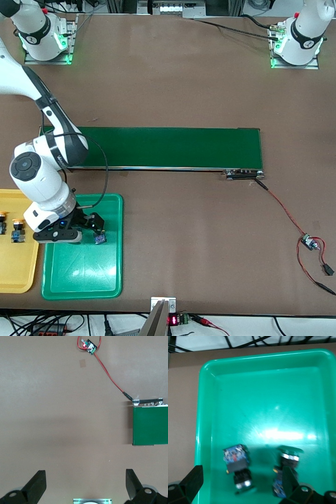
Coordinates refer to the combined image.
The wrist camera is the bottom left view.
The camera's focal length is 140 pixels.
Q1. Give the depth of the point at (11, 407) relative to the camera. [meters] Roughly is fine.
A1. 0.63 meters.

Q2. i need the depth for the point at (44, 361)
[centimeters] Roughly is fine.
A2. 57 centimeters.

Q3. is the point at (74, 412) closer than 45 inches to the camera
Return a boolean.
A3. True

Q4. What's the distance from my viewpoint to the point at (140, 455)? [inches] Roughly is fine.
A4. 23 inches.

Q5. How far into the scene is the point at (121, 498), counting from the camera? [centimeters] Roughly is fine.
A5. 65 centimeters.

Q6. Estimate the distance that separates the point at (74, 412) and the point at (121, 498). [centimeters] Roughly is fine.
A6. 48 centimeters.

